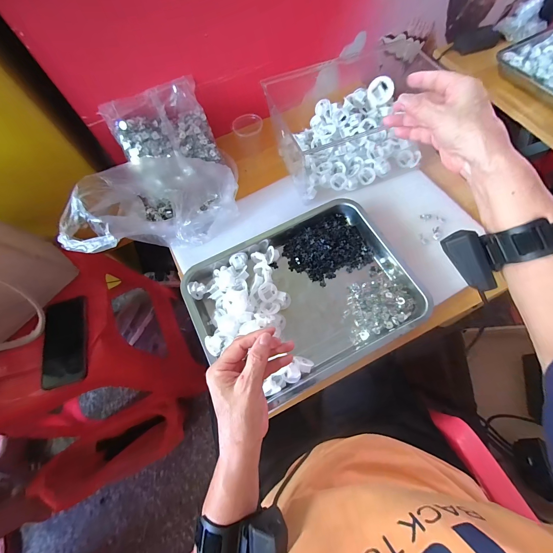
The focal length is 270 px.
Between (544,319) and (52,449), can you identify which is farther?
(52,449)

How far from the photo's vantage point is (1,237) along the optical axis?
18.53 inches

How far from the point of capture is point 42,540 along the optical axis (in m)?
1.035

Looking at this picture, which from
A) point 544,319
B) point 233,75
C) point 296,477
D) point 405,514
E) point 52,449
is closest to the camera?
point 405,514

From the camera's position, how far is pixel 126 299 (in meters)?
1.289

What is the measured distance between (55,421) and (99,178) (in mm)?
913

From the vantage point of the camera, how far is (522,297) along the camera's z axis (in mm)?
304

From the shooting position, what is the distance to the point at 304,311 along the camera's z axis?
0.495m

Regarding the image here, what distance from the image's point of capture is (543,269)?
0.276 m

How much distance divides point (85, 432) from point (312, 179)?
4.029 ft

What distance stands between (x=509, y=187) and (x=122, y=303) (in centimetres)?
139.0

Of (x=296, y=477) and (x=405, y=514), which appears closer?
(x=405, y=514)

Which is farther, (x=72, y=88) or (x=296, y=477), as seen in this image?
(x=72, y=88)

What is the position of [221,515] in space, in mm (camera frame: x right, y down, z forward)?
(-56, 243, 274)

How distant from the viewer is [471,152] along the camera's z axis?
29.0 centimetres

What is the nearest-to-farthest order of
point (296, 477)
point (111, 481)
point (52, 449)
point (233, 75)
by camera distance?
point (296, 477), point (233, 75), point (111, 481), point (52, 449)

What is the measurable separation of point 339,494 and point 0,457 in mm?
1618

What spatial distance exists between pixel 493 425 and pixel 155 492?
1081 mm

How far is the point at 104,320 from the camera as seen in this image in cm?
59.6

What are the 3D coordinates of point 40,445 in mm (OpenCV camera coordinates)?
(-1190, 854, 1361)

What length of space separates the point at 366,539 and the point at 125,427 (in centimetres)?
120.6

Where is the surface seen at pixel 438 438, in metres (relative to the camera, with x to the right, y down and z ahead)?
(0.264, 0.264, 0.439)

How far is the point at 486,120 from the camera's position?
0.286 meters
